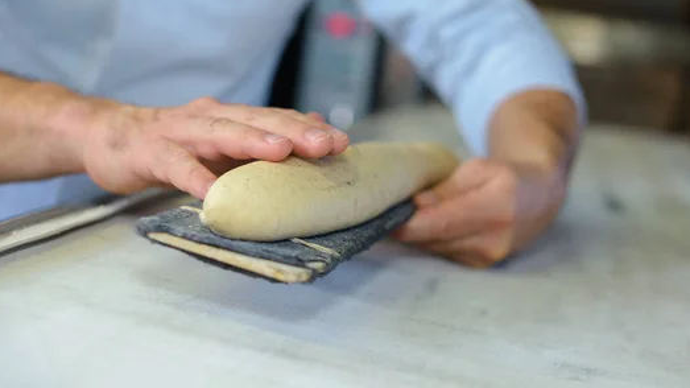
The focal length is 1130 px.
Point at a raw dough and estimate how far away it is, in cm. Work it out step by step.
Pixel: (322, 190)
Endpoints: (201, 217), (457, 159)
Apparent size = sqrt((457 - 201)**2 + (217 - 159)**2) = 262 px
Actual size ~ 18.5 cm
Depth = focal length * actual size / apparent size = 1130 * 18.5 / 262 = 79.8 cm
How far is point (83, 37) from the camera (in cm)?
110.2
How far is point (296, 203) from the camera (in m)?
0.768
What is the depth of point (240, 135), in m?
0.801
